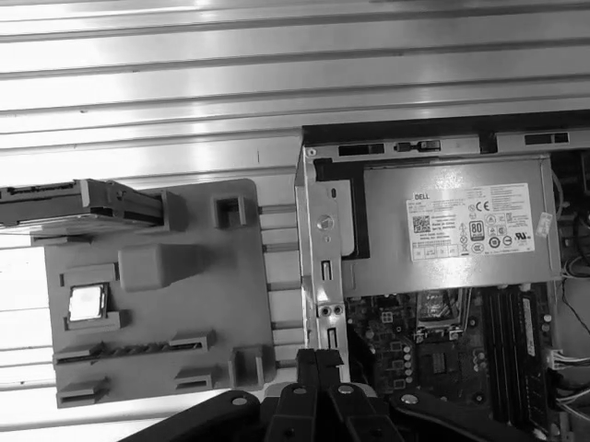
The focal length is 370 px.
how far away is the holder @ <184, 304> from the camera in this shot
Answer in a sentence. The holder @ <184, 304> lies at roughly 0.364 m from the camera.
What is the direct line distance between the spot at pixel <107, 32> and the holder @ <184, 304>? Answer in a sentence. From the spot at pixel <107, 32> to the holder @ <184, 304> it is 0.297 m.
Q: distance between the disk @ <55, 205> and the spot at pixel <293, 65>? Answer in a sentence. Going straight from the disk @ <55, 205> to the spot at pixel <293, 65> covers 0.271 m.
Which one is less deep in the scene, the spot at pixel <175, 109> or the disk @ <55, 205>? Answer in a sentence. The spot at pixel <175, 109> and the disk @ <55, 205> differ in depth, and the closer of them is the disk @ <55, 205>.
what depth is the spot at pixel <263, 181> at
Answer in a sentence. As far as I can tell, the spot at pixel <263, 181> is 0.379 m from the camera.
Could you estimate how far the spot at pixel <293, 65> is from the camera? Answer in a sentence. Looking through the camera, the spot at pixel <293, 65> is about 0.385 m away.
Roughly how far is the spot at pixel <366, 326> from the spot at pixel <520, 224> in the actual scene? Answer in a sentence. In the real scene, the spot at pixel <366, 326> and the spot at pixel <520, 224> are separated by 0.181 m, point to point.
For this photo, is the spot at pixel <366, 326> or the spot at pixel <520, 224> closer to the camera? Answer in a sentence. From the camera's viewpoint, the closer of the spot at pixel <366, 326> and the spot at pixel <520, 224> is the spot at pixel <520, 224>.
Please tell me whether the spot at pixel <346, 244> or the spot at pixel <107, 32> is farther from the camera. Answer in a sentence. Of the spot at pixel <346, 244> and the spot at pixel <107, 32>, the one with the larger depth is the spot at pixel <107, 32>.
